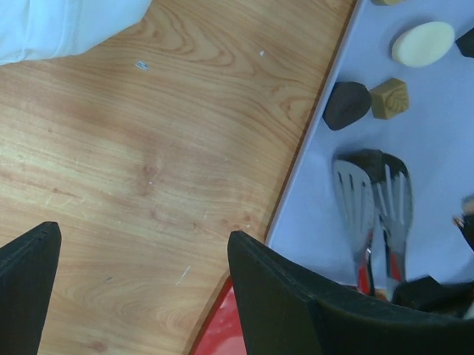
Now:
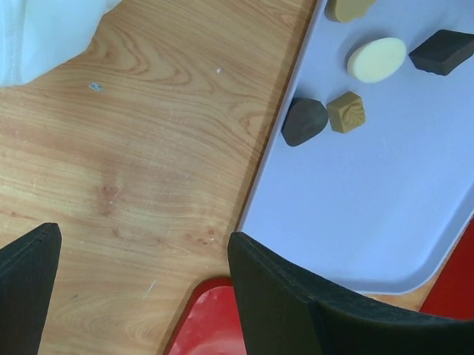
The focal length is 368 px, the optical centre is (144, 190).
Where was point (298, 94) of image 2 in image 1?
[341, 78]
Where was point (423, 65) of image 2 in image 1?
[470, 52]
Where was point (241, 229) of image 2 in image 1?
[277, 217]
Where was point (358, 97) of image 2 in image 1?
[402, 82]
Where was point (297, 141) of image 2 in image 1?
[338, 126]
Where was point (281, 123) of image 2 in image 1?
[322, 107]
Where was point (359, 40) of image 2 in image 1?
[405, 24]
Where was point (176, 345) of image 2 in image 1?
[207, 336]
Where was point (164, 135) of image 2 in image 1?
[205, 116]
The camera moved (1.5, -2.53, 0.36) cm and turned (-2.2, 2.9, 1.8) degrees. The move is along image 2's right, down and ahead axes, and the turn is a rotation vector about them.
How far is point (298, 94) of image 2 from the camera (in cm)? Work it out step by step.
Match in image 1: (341, 78)
Lens distortion: small
Without the rotation = (341, 78) rotated by (2.2, -2.9, -1.8) degrees = (316, 60)
Parallax in y = 60 - 94 = -34 px
Pixels from centre = 60 - 190 = -130 px
Depth = (focal length * move down - pixels from centre * move ahead) / parallax = (368 * (-2.53) - (-130) * 0.36) / (-34) = (-931.04 - (-46.8)) / (-34) = -884.24 / (-34) = 26.0 cm
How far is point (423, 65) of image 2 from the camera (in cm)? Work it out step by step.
Match in image 1: (470, 52)
Lens distortion: too large to triangulate
Estimated depth: about 25.9 cm
